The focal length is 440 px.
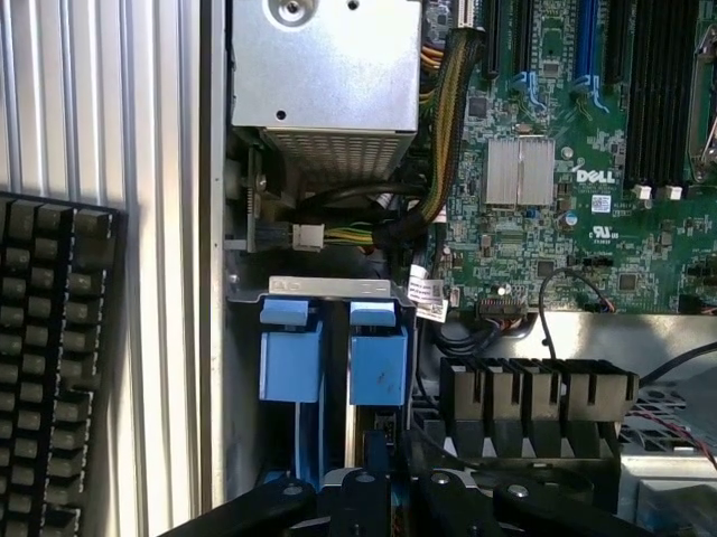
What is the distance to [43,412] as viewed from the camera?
0.29 m

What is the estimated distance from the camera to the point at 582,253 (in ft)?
0.97

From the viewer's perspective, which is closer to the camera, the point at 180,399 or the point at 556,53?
the point at 556,53

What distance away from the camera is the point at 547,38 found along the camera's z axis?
0.929 feet

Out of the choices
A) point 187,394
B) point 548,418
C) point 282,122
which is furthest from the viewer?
point 187,394

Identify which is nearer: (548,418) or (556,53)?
(548,418)

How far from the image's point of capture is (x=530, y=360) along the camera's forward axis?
25.3cm

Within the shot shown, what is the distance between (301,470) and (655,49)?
1.082 feet

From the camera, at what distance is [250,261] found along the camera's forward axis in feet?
0.56

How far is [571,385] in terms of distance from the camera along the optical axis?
227 mm

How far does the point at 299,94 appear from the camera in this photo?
145 mm

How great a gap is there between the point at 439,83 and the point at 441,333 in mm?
157

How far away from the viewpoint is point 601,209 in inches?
11.53

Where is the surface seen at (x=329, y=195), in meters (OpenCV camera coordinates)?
(-0.013, -0.038, 0.214)

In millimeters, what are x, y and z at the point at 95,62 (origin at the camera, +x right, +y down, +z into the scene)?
(-182, -147, 302)

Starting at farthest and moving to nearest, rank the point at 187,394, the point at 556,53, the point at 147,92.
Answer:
the point at 187,394, the point at 147,92, the point at 556,53

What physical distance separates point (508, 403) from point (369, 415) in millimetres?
96

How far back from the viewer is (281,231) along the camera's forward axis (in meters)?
0.17

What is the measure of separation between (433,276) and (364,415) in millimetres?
97

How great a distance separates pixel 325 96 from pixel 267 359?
94 millimetres

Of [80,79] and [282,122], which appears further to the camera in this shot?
[80,79]

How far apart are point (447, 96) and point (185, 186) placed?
0.20 metres

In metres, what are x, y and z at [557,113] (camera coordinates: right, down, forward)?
(0.131, -0.105, 0.287)
